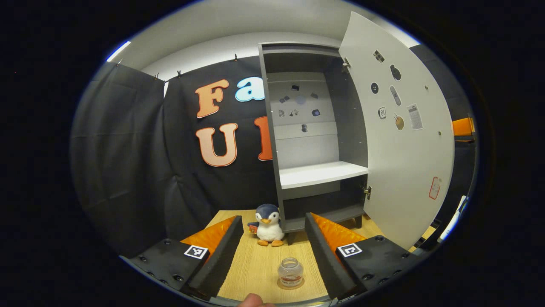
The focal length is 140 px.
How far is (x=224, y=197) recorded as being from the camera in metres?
0.926

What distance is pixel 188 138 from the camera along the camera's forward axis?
903 mm

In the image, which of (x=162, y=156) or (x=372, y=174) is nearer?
(x=372, y=174)

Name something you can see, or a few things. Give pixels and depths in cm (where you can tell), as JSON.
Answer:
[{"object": "penguin plush", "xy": [268, 229], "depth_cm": 50.0}, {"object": "wooden table", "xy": [251, 268]}, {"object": "grey cabinet", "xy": [315, 128], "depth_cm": 69.3}, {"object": "small clear glass bottle", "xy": [290, 271]}, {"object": "white shelf", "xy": [321, 174], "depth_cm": 48.2}]

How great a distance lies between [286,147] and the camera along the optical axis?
0.707 m

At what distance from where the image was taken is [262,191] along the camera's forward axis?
3.023 feet

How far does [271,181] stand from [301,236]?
46.8cm

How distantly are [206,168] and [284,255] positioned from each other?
0.816 meters

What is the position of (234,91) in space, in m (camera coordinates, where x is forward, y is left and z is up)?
(0.885, 0.276, 0.543)

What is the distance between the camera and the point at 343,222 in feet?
1.874

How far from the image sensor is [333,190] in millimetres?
708

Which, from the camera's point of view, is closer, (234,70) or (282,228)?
(282,228)

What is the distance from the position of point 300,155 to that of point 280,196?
0.349 metres

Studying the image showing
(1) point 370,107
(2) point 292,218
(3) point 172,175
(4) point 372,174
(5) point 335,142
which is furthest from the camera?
(3) point 172,175

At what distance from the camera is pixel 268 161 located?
2.929 feet

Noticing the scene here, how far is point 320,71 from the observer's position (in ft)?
2.091

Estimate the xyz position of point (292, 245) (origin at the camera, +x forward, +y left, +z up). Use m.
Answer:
(0.482, -0.093, -0.455)

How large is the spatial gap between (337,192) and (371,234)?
352mm
